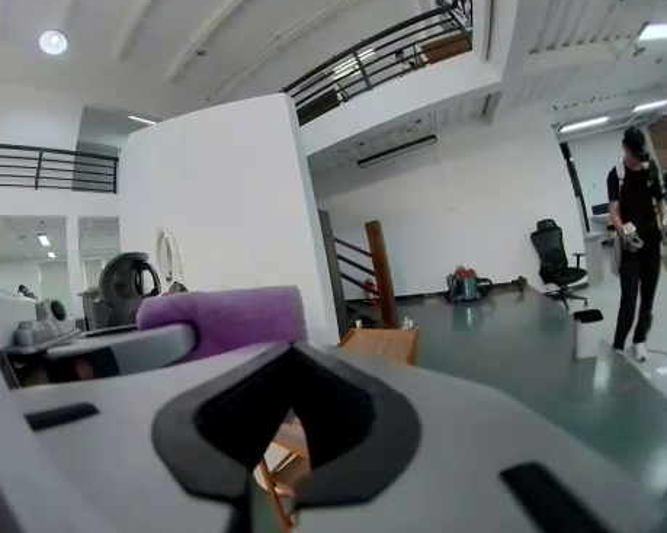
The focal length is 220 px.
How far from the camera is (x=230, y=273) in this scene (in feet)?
4.397

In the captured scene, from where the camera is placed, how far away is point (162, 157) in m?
1.667

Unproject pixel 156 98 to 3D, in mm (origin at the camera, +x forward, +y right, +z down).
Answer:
(3117, -3970, -3860)

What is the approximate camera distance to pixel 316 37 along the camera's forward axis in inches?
134.73

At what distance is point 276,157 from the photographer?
3.544ft

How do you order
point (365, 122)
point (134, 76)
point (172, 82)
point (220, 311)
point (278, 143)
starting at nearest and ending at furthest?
point (220, 311), point (278, 143), point (365, 122), point (134, 76), point (172, 82)

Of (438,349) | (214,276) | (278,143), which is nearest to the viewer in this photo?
(278,143)

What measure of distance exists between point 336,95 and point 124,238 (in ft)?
12.655

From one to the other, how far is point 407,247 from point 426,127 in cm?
184.9

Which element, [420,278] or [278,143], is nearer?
[278,143]

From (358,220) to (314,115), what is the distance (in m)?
1.855

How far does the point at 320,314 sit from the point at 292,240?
15.72 inches

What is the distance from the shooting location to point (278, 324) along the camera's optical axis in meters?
0.159

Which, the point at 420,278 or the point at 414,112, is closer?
the point at 414,112

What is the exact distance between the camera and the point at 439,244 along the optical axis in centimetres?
326.0

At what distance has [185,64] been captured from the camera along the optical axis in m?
3.023

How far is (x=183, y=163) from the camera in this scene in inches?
58.35

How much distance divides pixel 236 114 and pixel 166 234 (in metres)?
1.305

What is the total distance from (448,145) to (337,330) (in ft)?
10.737

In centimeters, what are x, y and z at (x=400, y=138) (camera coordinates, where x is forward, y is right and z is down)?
(304.6, 109.4, -192.6)

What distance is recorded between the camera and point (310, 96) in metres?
2.598

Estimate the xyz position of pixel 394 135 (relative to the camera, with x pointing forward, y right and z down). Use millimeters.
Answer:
(2916, 966, -1894)

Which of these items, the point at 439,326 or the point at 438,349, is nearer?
the point at 438,349
